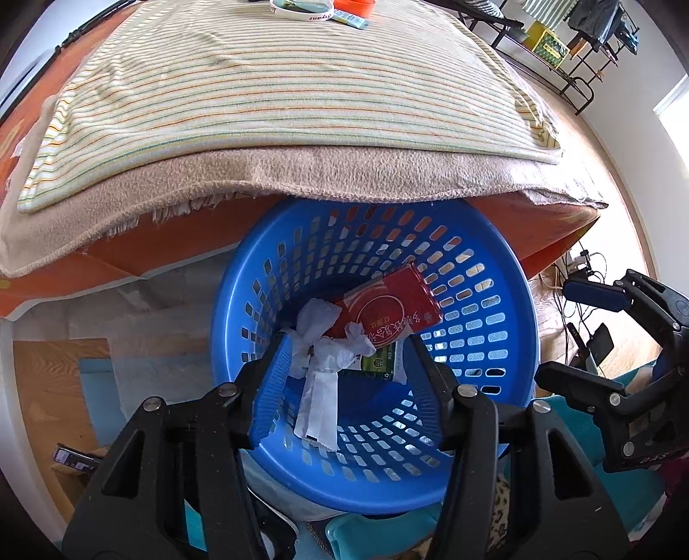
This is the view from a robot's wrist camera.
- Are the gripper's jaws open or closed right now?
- Open
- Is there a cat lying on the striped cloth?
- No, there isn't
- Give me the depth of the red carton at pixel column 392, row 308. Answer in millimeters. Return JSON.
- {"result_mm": 306}
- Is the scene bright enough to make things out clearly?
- Yes, the room is well lit and most of the scene is easy to see.
